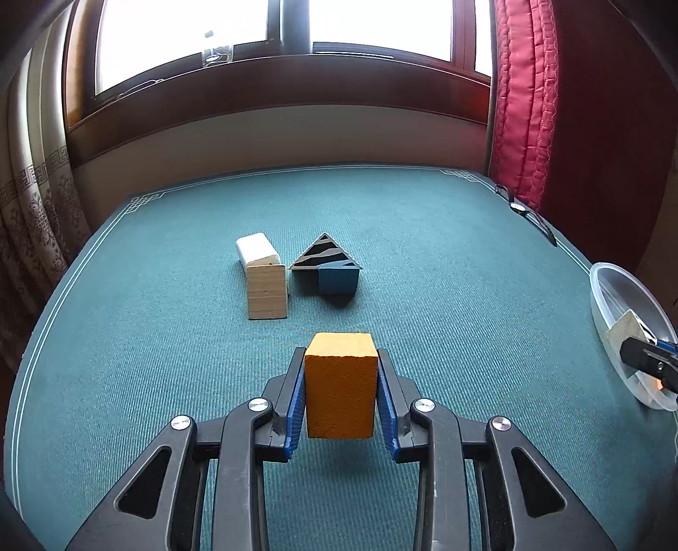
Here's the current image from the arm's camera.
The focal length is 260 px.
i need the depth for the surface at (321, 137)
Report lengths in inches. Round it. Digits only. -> 18
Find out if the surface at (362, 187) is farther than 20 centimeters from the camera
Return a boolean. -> true
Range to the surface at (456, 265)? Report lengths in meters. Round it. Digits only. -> 0.24
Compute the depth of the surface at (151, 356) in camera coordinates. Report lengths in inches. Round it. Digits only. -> 6
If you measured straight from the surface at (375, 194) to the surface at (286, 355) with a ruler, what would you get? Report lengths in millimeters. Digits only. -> 275
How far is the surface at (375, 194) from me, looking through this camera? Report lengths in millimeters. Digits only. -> 354
